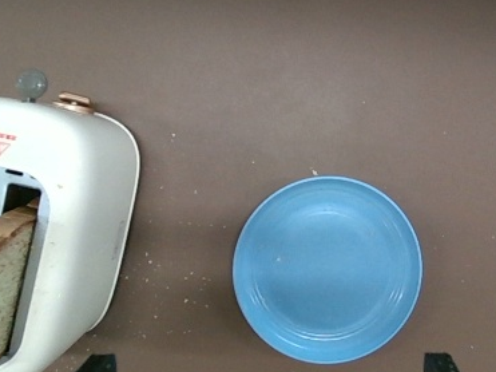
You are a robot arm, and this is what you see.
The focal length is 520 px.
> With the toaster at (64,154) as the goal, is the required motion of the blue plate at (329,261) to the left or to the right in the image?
Left.
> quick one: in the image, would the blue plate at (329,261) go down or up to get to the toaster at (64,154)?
Up.
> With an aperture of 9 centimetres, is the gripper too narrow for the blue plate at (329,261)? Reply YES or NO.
YES.
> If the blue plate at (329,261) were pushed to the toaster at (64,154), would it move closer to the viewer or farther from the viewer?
Closer.
